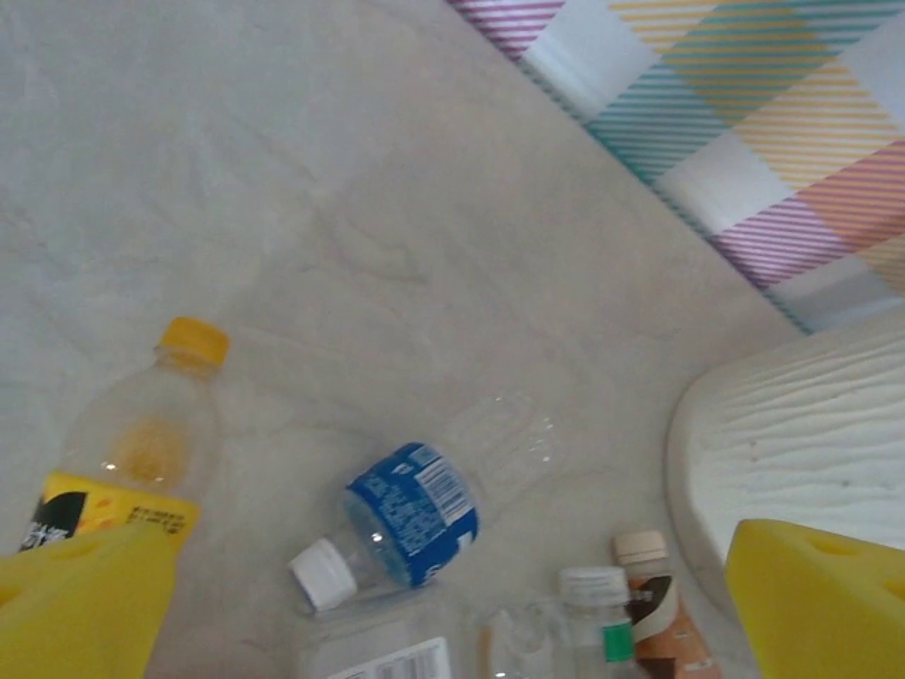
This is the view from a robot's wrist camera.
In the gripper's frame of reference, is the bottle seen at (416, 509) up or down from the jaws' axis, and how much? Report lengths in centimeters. 12 centimeters down
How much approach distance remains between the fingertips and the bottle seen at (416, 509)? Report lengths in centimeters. Around 14 centimeters
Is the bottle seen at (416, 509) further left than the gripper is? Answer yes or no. Yes
